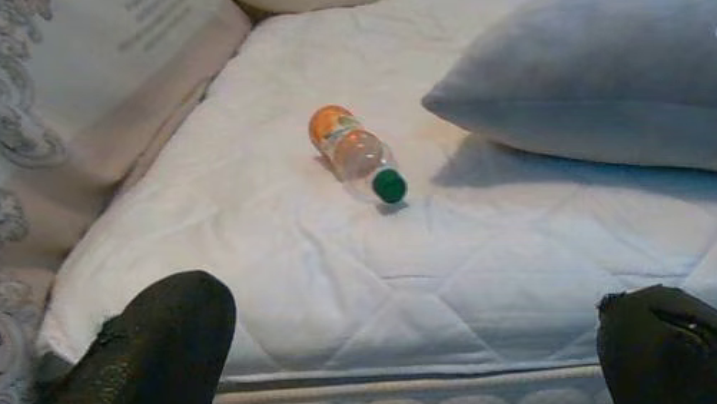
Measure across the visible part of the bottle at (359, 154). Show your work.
Actual size ≈ 5.6 cm
Endpoints: (337, 176), (376, 138)
Size in pixels = √((376 − 337)² + (176 − 138)²) = 54 px
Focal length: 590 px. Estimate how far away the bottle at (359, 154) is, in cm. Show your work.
Depth = focal length × actual size ÷ size in pixels = 590 × 5.6 ÷ 54 = 61.2 cm
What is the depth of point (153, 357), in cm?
7.3
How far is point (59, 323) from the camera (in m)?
0.538
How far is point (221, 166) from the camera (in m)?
0.726
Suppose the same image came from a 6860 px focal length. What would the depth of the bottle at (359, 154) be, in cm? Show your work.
Depth = focal length × actual size ÷ size in pixels = 6860 × 5.6 ÷ 54 = 711.4 cm
